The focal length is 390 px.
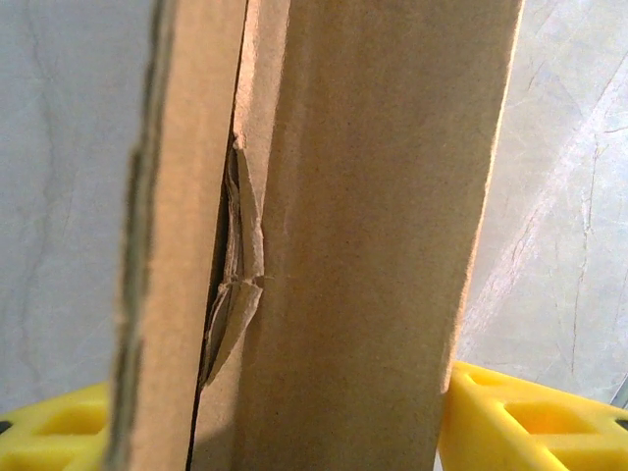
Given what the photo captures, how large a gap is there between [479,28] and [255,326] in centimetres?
6.7

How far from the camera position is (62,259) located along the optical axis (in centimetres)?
24.4

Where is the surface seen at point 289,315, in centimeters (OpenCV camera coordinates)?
(-0.4, 1.5, 7.4)

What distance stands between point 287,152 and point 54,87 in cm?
23.9

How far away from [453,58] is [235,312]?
60mm

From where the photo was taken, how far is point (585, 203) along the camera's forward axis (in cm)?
22.0

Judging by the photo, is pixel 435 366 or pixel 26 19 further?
pixel 26 19

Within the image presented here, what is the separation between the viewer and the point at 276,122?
0.070 meters

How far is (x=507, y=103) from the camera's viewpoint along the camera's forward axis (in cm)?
21.9

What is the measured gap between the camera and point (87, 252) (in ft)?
0.795

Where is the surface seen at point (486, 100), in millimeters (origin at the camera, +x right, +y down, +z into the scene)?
(31, -24, 67)

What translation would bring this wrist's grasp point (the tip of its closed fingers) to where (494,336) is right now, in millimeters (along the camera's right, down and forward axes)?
(110, 24, 136)

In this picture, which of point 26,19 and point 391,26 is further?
point 26,19

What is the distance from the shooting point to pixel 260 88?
0.069 metres

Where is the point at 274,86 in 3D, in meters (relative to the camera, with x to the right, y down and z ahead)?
(-0.006, -0.027, 0.069)

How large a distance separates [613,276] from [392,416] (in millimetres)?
218

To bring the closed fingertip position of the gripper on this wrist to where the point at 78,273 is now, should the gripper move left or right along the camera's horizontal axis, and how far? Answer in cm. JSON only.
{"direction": "left", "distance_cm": 14.8}

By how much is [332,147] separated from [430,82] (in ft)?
0.067

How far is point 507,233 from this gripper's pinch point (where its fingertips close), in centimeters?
17.9

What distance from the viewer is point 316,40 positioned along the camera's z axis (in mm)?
69

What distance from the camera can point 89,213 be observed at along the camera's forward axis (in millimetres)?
241

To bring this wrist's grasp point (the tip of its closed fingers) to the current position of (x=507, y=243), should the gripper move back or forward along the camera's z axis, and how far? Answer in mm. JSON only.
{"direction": "forward", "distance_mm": 132}

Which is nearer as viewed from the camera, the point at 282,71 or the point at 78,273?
the point at 282,71

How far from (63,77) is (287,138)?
236mm

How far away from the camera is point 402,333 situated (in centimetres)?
7.3
